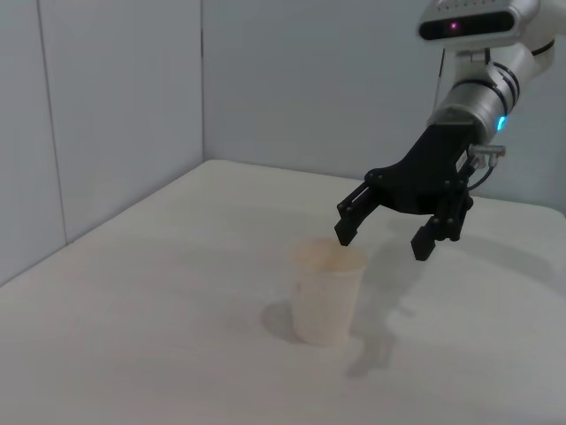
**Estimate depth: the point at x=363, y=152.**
35.2 inches

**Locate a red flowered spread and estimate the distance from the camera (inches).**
Red flowered spread not visible

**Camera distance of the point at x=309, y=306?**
18.7 inches

